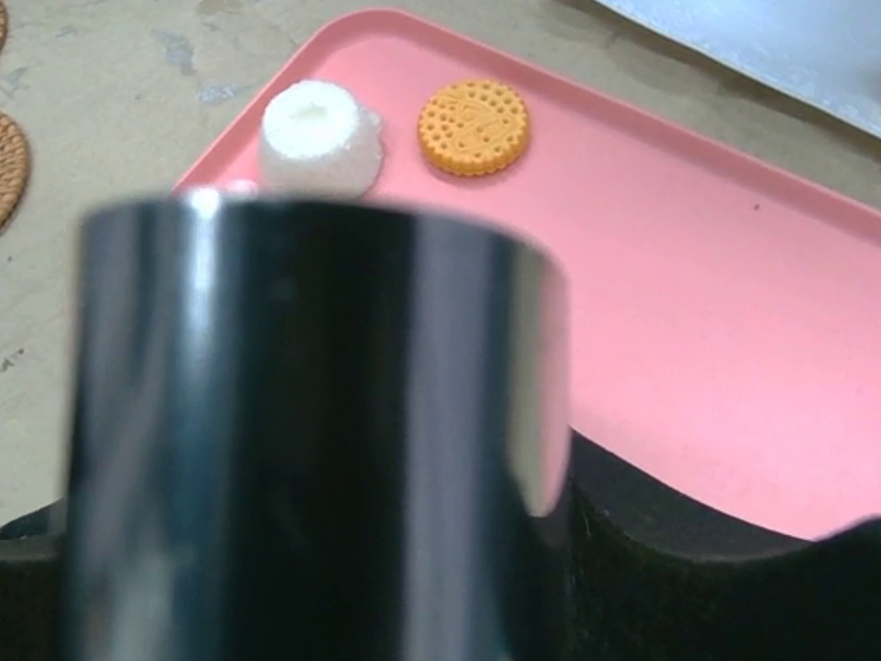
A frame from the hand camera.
**Question:** how far is the pink rectangular tray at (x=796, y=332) in front of gripper along the direction its pointing
Report lengths in centimeters. No need to be exact. Tell me briefly.
**Answer:** Close to 8 centimeters.

**Question:** Tell me whether the pink rectangular tray sits left of the fingers. Write 1 for yes and 0 for no.
**Answer:** 0

